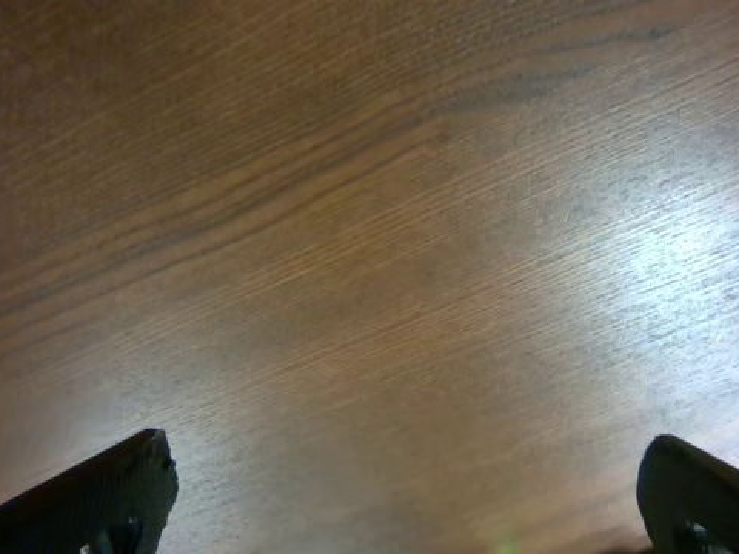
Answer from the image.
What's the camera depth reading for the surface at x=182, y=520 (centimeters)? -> 30.9
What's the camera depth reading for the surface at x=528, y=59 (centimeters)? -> 19.6
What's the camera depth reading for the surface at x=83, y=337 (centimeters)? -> 25.4
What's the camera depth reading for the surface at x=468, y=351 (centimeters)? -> 25.6
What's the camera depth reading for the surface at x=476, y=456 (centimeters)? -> 28.7
